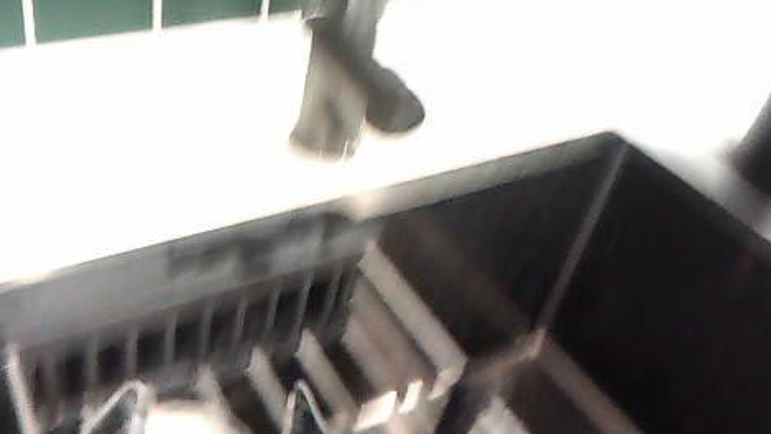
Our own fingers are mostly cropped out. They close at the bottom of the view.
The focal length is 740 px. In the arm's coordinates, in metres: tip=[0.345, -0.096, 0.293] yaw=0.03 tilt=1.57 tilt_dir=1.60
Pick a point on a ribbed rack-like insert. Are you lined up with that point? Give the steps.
Ribbed rack-like insert: at (178, 319)
Spot straight below the gripper: below the image
Gap right in the image ≈ -0.038 m
Gap up in the image ≈ 0.216 m
Image right, in the arm's axes = (cos(yaw), sin(yaw)) = (cos(0.03), sin(0.03)) = (1.000, 0.030)
Image up, in the arm's axes = (-sin(yaw), cos(yaw)) = (-0.030, 1.000)
Move = gap right · image right + gap up · image up = -0.038 · (1.000, 0.030) + 0.216 · (-0.030, 1.000) = (-0.044, 0.215) m
Target = tip + move = (0.345, -0.096) + (-0.044, 0.215) = (0.301, 0.119) m
Length of the move = √((-0.044)² + 0.215²) = 0.219 m
Lined up (within 0.02 m)? 0.219 ≥ 0.02, so no
